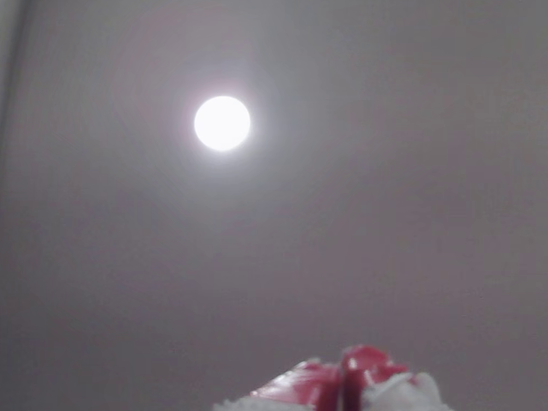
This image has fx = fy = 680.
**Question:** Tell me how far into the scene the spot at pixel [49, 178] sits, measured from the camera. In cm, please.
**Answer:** 101.5

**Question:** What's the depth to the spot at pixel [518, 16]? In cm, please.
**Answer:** 105.8

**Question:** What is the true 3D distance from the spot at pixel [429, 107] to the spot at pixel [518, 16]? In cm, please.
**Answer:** 25.5

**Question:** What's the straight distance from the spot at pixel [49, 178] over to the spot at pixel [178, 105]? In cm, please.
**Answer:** 23.5

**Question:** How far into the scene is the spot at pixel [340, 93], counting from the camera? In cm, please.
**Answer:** 103.1

